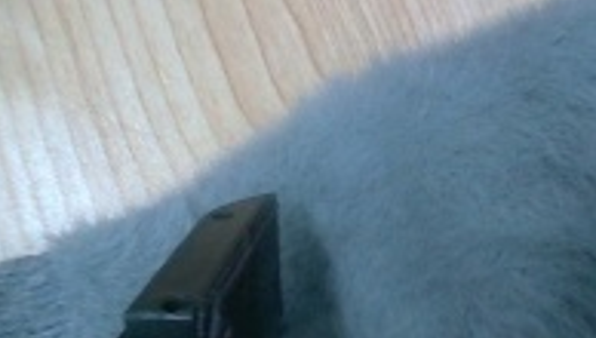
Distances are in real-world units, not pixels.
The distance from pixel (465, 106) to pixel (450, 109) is 0.3cm.
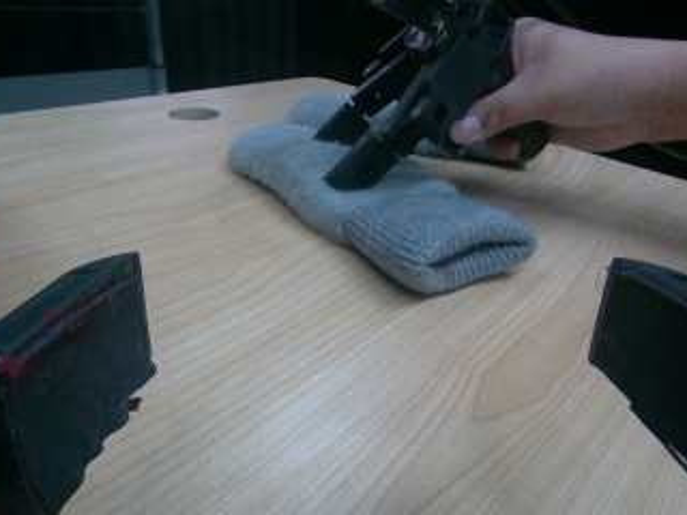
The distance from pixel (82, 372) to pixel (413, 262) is 16.8cm.
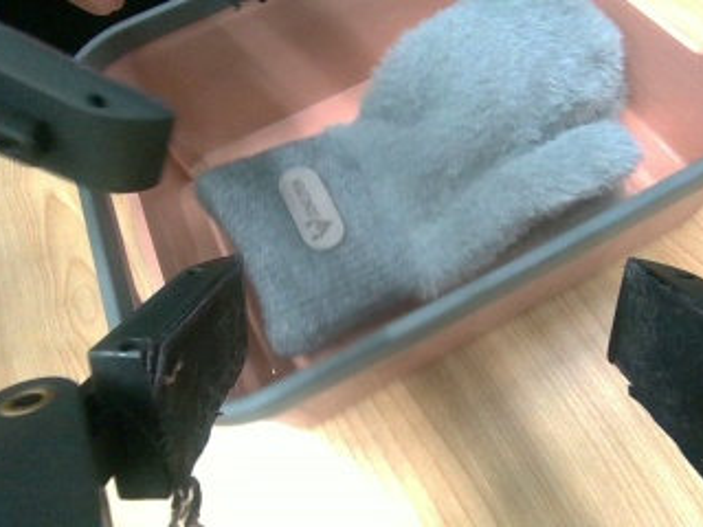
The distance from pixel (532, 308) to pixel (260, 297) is 12.8cm.
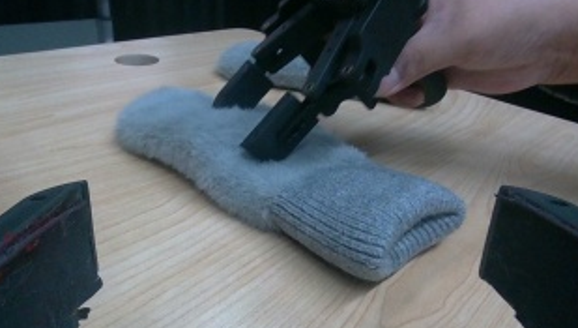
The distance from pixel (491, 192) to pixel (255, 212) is 16.9cm.
